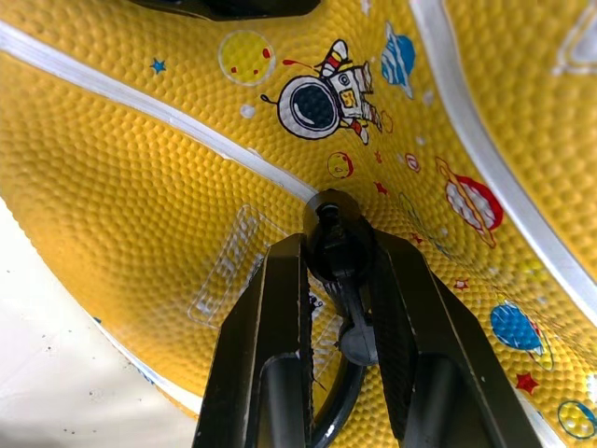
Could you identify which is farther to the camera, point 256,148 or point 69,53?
point 256,148

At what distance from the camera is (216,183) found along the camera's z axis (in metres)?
0.096

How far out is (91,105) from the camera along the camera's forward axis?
0.260 feet

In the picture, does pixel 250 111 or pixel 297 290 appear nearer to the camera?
pixel 297 290

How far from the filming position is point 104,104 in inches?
3.16

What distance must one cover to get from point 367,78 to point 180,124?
4.5 centimetres

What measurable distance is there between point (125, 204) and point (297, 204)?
4.4 cm

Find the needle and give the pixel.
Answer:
(328,219)

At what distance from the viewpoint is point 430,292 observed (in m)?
0.067

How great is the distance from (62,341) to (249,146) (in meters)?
0.101

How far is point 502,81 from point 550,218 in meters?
0.024

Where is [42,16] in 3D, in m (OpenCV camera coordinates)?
(-0.049, -0.039, 0.069)

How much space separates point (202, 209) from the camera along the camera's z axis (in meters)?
0.094

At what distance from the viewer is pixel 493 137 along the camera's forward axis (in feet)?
0.199

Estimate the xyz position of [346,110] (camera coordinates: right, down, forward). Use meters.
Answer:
(0.012, -0.028, 0.092)

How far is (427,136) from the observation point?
68 mm

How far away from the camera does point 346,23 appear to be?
0.078 metres
